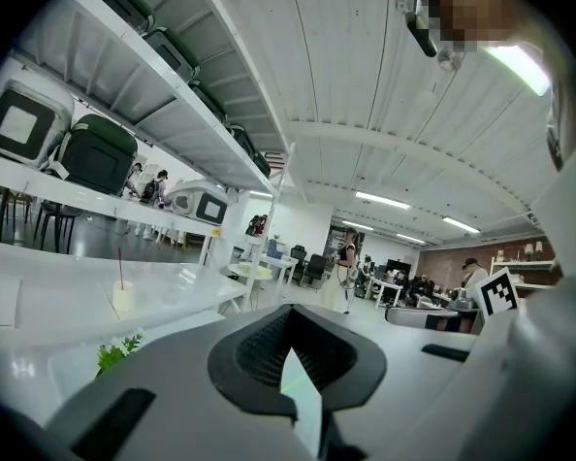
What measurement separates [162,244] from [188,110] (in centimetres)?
325.8

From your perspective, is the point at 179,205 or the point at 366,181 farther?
the point at 366,181

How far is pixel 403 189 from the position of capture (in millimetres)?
2751

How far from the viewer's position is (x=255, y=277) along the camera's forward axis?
1373 mm

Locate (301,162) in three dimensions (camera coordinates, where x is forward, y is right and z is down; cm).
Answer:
(324.5, 30.5, -160.0)

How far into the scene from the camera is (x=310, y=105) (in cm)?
168.2

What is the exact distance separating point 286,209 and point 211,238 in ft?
13.056

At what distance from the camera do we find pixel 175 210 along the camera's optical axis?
74.0 centimetres

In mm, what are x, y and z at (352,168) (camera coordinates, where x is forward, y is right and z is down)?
(2802, 1359, -1316)

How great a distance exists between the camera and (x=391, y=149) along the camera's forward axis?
65.79 inches

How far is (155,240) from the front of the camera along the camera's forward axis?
250.3cm

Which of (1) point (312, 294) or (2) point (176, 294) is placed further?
(1) point (312, 294)

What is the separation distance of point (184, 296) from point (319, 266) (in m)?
3.831

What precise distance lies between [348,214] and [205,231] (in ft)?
17.062

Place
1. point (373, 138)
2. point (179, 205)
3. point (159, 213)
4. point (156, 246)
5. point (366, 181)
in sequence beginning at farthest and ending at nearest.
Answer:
1. point (366, 181)
2. point (156, 246)
3. point (373, 138)
4. point (179, 205)
5. point (159, 213)

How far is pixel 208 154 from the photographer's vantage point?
0.803 meters

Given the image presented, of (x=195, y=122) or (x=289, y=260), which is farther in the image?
(x=289, y=260)

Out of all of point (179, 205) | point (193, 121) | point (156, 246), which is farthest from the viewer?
point (156, 246)

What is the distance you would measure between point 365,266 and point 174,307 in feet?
18.070

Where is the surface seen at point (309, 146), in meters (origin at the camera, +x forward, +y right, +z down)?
(2.568, 0.416, -1.628)

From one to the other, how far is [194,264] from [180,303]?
0.781 meters

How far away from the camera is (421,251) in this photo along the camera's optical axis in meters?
4.408

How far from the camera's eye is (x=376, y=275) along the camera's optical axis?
4.035m
